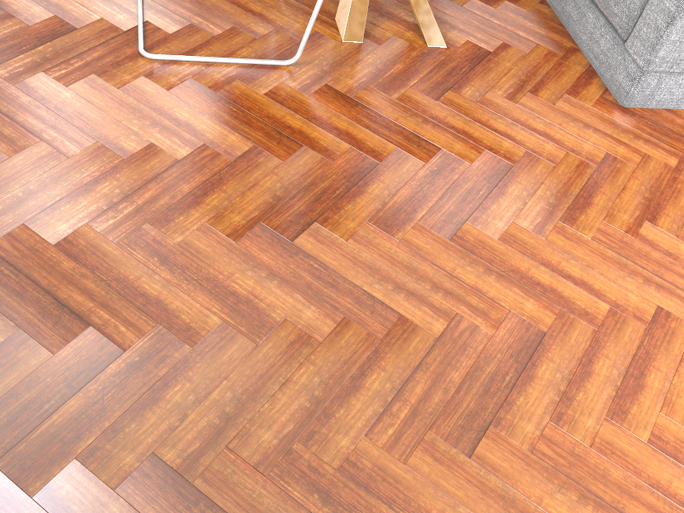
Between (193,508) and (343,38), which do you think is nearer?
(193,508)

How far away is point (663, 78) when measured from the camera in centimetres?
334

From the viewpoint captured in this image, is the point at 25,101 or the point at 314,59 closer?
the point at 25,101

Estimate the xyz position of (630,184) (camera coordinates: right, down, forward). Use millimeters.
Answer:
(1181, -297, 3035)

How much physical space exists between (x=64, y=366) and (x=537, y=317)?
1.49 metres

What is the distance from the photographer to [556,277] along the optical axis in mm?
2587

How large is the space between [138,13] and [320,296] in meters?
1.66

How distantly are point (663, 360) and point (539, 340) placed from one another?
1.39ft

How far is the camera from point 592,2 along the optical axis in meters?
3.65

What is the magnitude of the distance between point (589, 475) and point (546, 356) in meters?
0.40

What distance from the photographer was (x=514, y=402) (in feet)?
7.21

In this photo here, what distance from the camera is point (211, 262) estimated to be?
232 cm

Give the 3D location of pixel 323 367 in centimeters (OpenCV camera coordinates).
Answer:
(-6, 33, 214)

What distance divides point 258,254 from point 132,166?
1.90 feet

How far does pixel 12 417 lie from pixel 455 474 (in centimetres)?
118

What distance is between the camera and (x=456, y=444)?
206cm

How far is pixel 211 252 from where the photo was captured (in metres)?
2.35

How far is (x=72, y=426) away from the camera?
6.12 feet

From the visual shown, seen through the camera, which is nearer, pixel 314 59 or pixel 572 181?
pixel 572 181

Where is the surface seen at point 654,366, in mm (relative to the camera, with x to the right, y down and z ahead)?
(1010, 356, 2399)

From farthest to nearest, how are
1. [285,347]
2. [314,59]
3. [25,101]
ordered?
[314,59], [25,101], [285,347]

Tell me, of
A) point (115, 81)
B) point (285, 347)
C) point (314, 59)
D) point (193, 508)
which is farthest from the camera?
point (314, 59)

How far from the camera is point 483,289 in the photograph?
2477 millimetres
